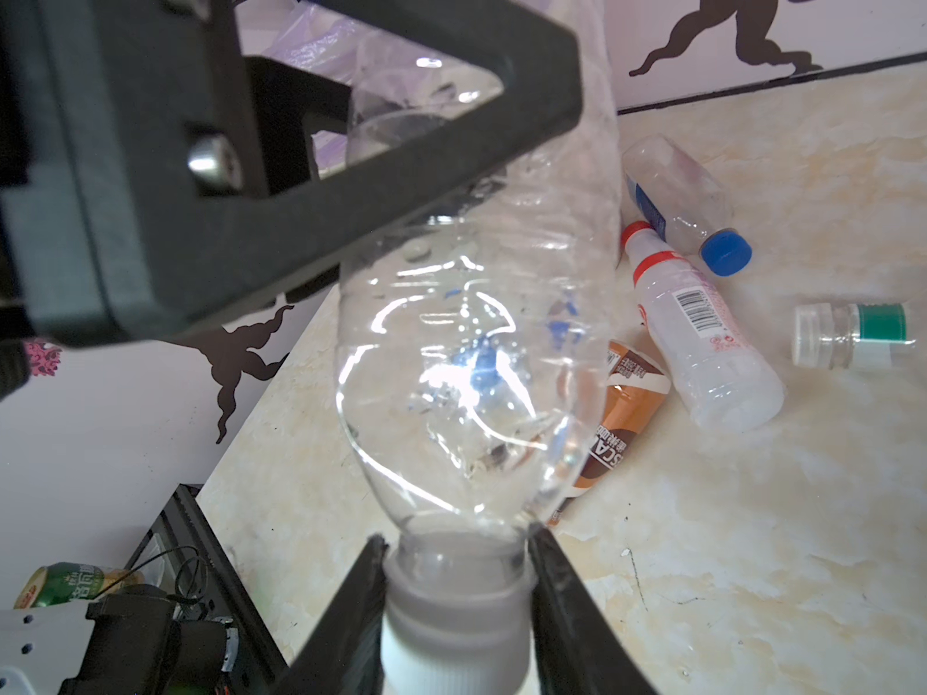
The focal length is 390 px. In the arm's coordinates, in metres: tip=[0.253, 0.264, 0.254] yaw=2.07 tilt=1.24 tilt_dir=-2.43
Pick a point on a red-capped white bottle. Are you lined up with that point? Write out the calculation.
Red-capped white bottle: pixel (730, 389)
Going straight down, the gripper lands at: (453, 551)
Gap right in the image ≈ 0.096 m
Gap up in the image ≈ 0.109 m
Image right, in the arm's axes = (cos(yaw), sin(yaw)) = (cos(2.07), sin(2.07)) = (-0.479, 0.878)
Image up, in the arm's axes = (-sin(yaw), cos(yaw)) = (-0.878, -0.479)
Move = gap right × image right + gap up × image up = 0.096 × (-0.479, 0.878) + 0.109 × (-0.878, -0.479) = (-0.142, 0.032) m
New position = tip + move = (0.253, 0.264) + (-0.142, 0.032) = (0.111, 0.296) m
Length of the move = √((-0.142)² + 0.032²) = 0.146 m
Lined up (within 0.02 m)? 0.146 ≥ 0.02, so no
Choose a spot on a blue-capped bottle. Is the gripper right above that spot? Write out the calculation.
Blue-capped bottle: pixel (680, 198)
Going straight down, the gripper lands at: (453, 551)
Gap right in the image ≈ 0.129 m
Gap up in the image ≈ 0.282 m
Image right, in the arm's axes = (cos(yaw), sin(yaw)) = (cos(2.07), sin(2.07)) = (-0.479, 0.878)
Image up, in the arm's axes = (-sin(yaw), cos(yaw)) = (-0.878, -0.479)
Move = gap right × image right + gap up × image up = 0.129 × (-0.479, 0.878) + 0.282 × (-0.878, -0.479) = (-0.309, -0.022) m
New position = tip + move = (0.253, 0.264) + (-0.309, -0.022) = (-0.056, 0.242) m
Length of the move = √((-0.309)² + (-0.022)²) = 0.310 m
Lined up (within 0.02 m)? 0.310 ≥ 0.02, so no
